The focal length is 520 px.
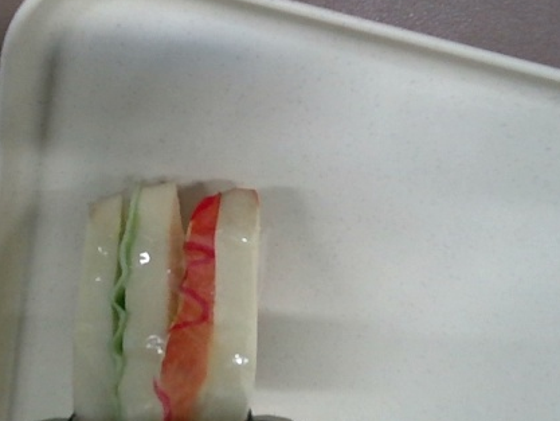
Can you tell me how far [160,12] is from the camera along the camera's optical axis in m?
0.15

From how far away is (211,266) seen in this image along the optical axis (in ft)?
0.45

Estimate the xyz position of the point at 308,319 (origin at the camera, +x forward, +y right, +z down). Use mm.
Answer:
(183, 9, 37)

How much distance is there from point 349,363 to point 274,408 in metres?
0.03

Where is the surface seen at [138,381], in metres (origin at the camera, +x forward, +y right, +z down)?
(0.118, -0.032, 0.039)

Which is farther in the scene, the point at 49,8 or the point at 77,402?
the point at 49,8

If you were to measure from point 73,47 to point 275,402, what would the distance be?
0.459 ft

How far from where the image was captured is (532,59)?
0.526ft

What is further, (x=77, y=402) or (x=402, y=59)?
(x=402, y=59)

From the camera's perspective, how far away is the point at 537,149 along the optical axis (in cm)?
16.8

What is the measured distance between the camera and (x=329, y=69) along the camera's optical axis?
157 mm

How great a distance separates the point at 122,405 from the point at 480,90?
133 mm

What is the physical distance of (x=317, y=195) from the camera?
16.9 cm

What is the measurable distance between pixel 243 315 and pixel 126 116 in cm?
7.3

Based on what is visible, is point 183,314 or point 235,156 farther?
point 235,156

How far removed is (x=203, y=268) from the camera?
135 mm

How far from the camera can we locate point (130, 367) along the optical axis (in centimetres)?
11.9

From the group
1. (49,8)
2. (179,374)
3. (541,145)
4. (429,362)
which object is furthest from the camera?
(429,362)

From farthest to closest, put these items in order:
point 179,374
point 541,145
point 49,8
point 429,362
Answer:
point 429,362
point 541,145
point 49,8
point 179,374

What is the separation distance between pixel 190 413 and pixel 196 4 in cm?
11.0

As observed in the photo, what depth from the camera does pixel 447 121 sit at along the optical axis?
0.16 metres

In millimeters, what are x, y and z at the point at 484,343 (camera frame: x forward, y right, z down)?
(188, 70, 46)

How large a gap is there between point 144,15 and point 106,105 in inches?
1.16
